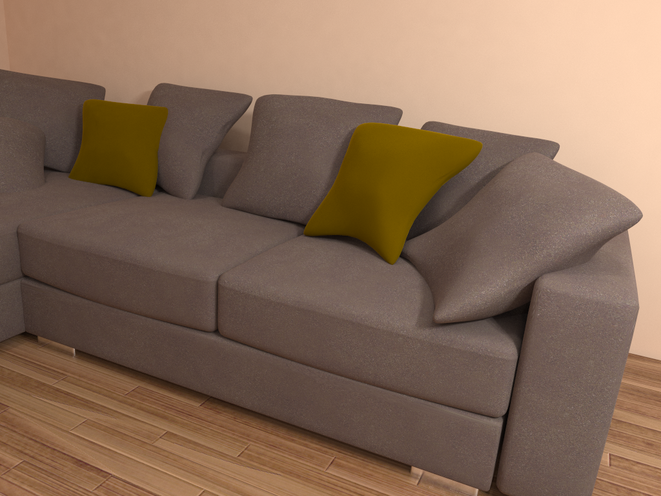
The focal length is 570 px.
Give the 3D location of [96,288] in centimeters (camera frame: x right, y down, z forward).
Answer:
(-92, 16, 224)

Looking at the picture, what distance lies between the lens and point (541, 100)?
9.00ft

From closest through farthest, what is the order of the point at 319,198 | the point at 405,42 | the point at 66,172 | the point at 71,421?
the point at 71,421 → the point at 319,198 → the point at 405,42 → the point at 66,172

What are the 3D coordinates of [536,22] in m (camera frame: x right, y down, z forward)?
(0.96, -1.05, 2.67)

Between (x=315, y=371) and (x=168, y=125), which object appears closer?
(x=315, y=371)

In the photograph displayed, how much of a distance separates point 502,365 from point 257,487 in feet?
2.76

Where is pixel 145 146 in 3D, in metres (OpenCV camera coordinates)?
(-0.97, -0.53, 3.00)

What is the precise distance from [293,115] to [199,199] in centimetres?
70

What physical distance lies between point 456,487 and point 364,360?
0.51m

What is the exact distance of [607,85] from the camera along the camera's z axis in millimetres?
2612

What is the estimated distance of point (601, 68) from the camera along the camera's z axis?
261cm

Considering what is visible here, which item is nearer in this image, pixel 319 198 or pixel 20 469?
pixel 20 469

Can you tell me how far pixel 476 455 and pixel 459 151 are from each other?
1.05m

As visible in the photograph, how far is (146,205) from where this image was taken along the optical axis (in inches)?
106

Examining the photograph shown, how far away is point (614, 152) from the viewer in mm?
2669

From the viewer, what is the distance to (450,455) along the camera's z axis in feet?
5.82

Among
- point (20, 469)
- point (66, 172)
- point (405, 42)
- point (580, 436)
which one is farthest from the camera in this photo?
point (66, 172)

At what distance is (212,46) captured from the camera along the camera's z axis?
342 centimetres

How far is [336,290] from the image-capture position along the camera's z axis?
1893mm

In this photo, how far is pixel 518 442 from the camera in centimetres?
167

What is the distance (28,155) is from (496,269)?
94.3 inches

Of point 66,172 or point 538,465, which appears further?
point 66,172

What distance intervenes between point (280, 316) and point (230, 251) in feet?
1.38
